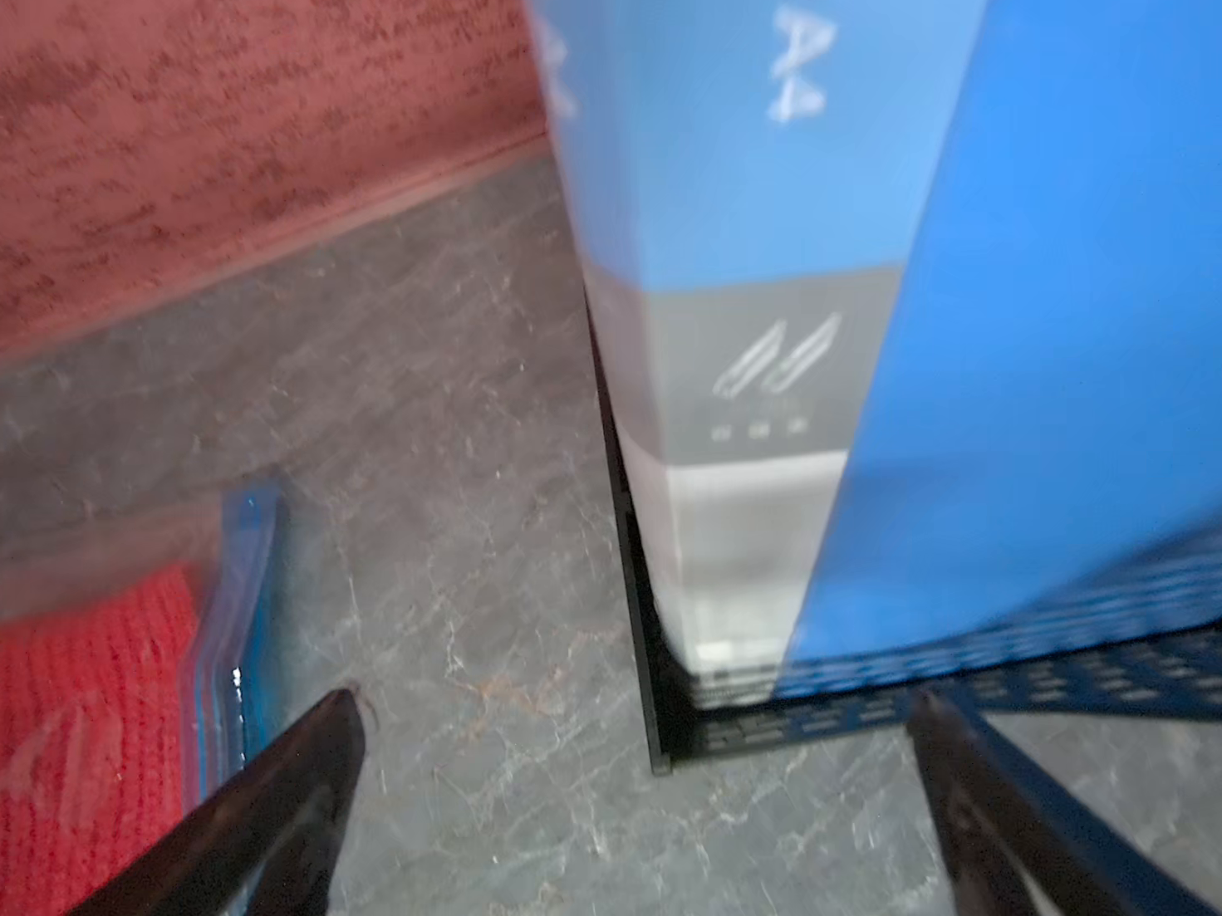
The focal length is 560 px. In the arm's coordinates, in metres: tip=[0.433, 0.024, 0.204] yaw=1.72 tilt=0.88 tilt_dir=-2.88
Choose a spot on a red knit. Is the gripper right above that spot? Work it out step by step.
Red knit: at (51, 782)
Spot straight below the gripper: (680, 697)
Gap right in the picture: about -0.287 m
Gap up in the picture: about -0.038 m
Picture right, in the arm's axes = (cos(yaw), sin(yaw)) = (cos(1.72), sin(1.72)) = (-0.149, 0.989)
Picture up, in the arm's axes = (-sin(yaw), cos(yaw)) = (-0.989, -0.149)
Move = gap right * picture right + gap up * picture up = -0.287 * (-0.149, 0.989) + (-0.038) * (-0.989, -0.149) = (0.080, -0.278) m
New position = tip + move = (0.433, 0.024) + (0.080, -0.278) = (0.513, -0.254) m
Length of the move = sqrt(0.080^2 + (-0.278)^2) = 0.289 m
Lined up (within 0.02 m)? 0.289 >= 0.02, so no
